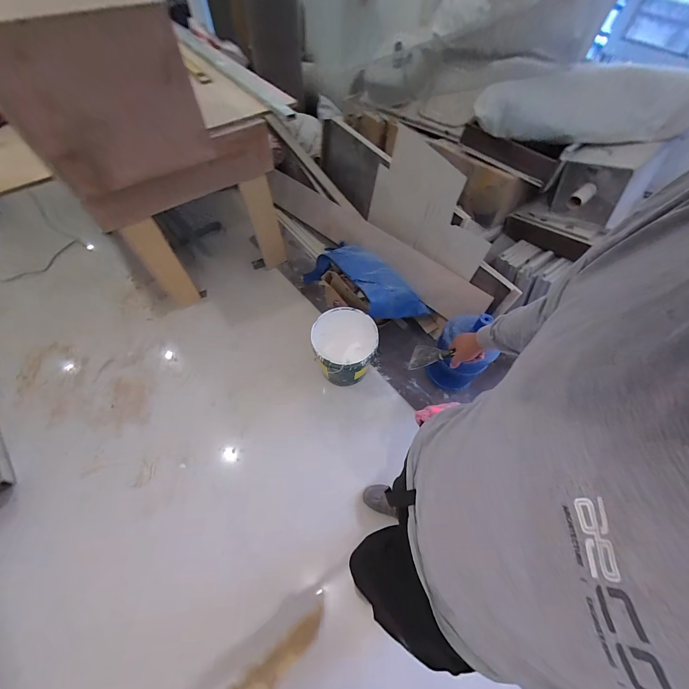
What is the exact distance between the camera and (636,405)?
0.619 feet

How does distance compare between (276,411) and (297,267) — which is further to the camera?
(297,267)

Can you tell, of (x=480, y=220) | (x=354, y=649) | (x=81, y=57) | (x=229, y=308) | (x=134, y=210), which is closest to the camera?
(x=81, y=57)

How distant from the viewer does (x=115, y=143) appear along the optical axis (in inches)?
35.93

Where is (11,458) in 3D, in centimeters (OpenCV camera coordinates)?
(-140.8, 48.1, 124.6)

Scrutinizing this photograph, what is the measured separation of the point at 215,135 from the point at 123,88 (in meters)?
0.348

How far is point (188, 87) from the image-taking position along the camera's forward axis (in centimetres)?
90.5

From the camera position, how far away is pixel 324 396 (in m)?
1.480

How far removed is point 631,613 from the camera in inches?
6.60

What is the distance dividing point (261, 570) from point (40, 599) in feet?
2.432

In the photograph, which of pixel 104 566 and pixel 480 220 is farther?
pixel 480 220

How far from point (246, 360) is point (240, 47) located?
2203mm

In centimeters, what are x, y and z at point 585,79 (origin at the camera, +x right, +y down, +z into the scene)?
(95.0, -104.3, 116.0)

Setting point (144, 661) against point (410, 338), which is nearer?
point (144, 661)

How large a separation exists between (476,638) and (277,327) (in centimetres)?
149.4

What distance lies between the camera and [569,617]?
20.7cm

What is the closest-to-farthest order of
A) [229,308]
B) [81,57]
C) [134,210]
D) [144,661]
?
[81,57] → [144,661] → [134,210] → [229,308]

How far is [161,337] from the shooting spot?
1573 mm

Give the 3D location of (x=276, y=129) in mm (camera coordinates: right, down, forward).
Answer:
(-415, -1317, 1803)

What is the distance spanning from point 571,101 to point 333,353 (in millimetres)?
1459

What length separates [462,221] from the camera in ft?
4.295

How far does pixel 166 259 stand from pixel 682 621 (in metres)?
1.908

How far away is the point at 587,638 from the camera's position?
19.3cm
